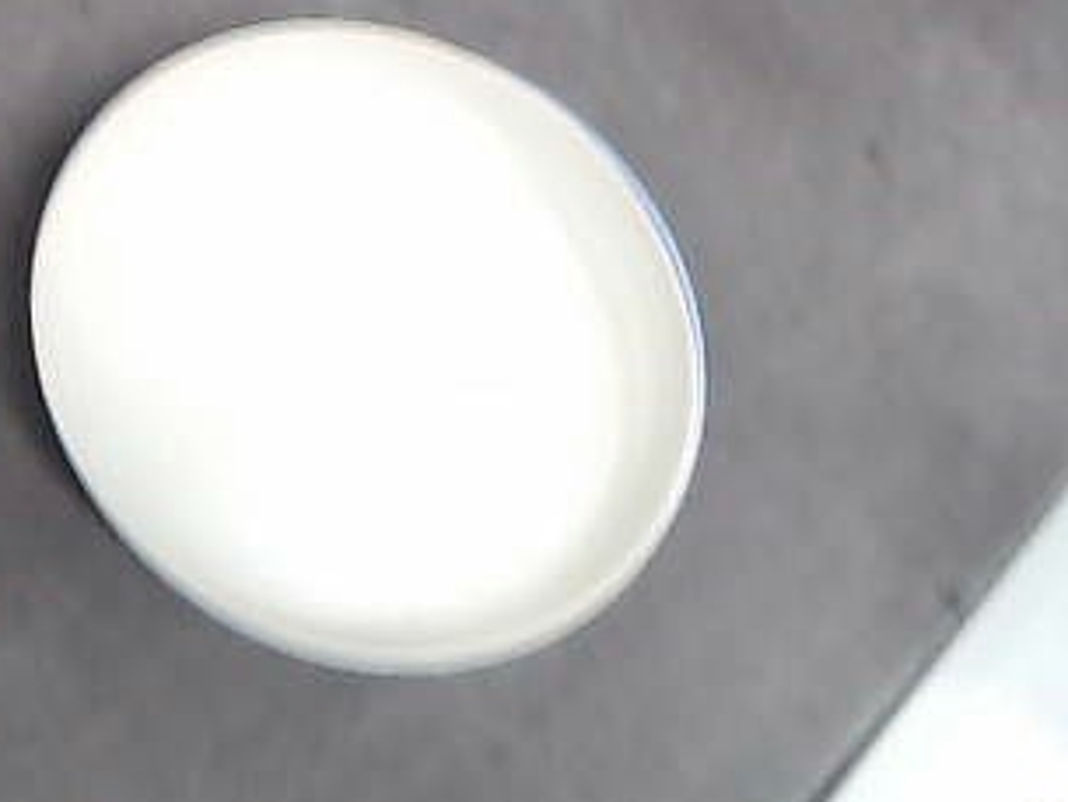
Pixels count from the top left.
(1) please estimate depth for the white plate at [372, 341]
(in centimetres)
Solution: 48.6 centimetres
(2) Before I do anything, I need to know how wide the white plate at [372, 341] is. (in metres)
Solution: 0.204 metres
